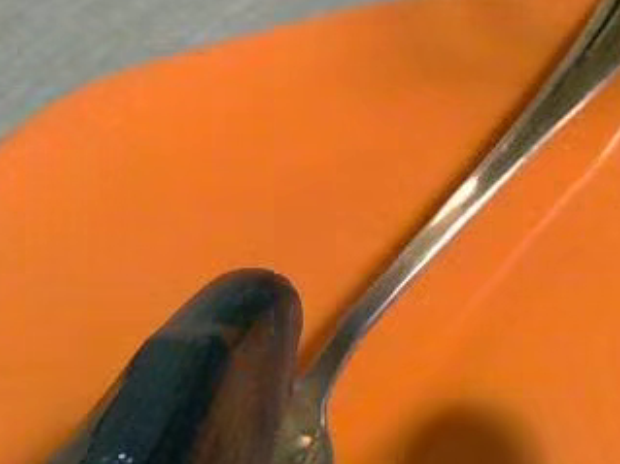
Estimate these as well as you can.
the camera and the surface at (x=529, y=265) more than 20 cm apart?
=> No.
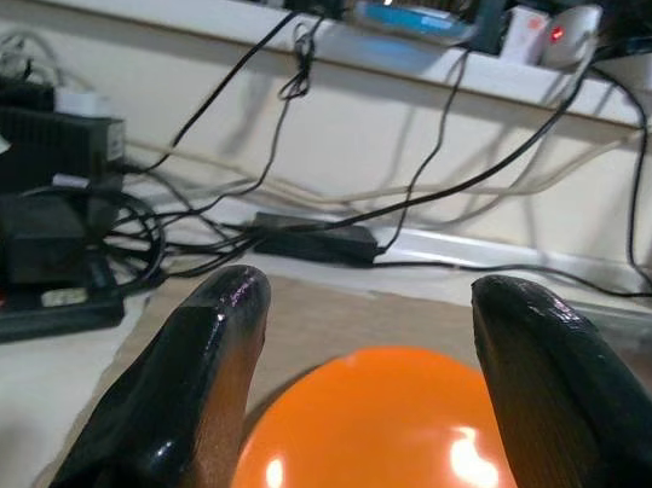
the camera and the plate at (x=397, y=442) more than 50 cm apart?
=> No.
